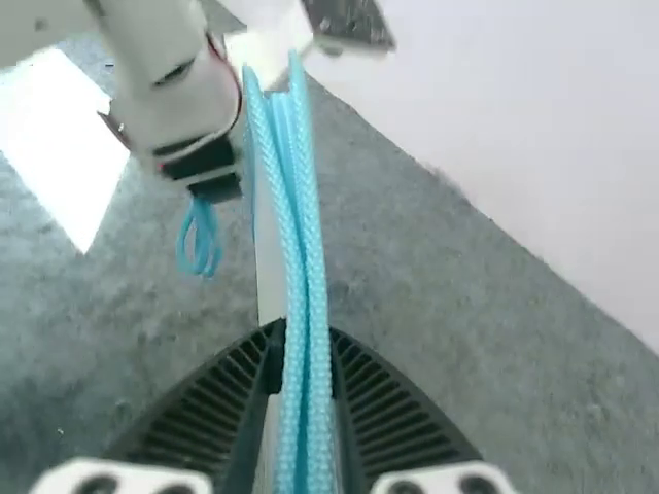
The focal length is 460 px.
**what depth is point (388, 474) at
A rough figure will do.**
3 inches

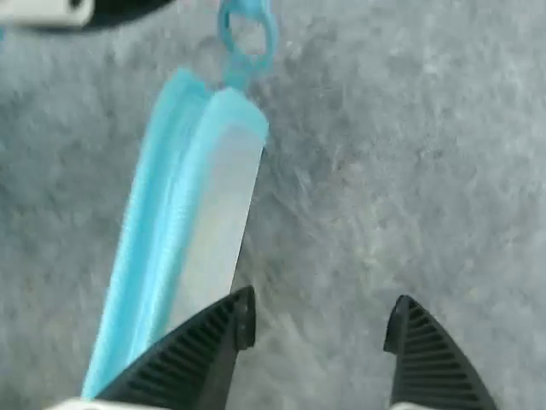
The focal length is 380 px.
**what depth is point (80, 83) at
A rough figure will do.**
8 inches

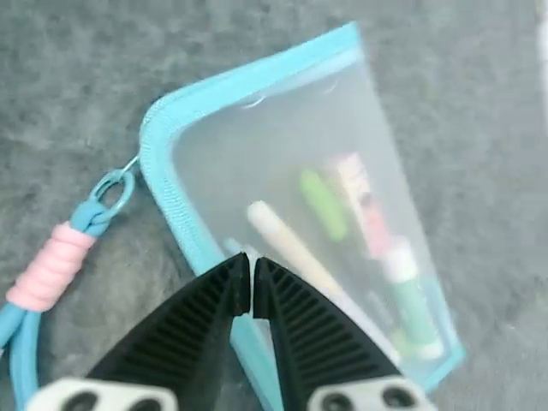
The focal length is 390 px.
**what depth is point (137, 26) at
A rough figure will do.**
6 inches

